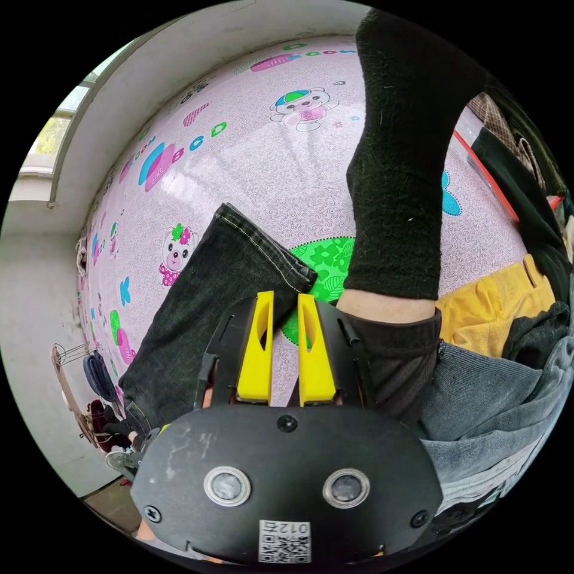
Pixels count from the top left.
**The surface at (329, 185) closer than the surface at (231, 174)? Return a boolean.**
true

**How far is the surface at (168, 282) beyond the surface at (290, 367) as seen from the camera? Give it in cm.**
Roughly 8.7 centimeters farther from the camera.

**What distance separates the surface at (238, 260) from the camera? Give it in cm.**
Looks like 31.2 centimeters.

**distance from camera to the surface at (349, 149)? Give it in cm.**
Its depth is about 26.5 centimeters.

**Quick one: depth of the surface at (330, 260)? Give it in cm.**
About 29.0 centimeters.

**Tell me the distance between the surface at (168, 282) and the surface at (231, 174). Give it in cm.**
It comes to 33.8 centimeters.

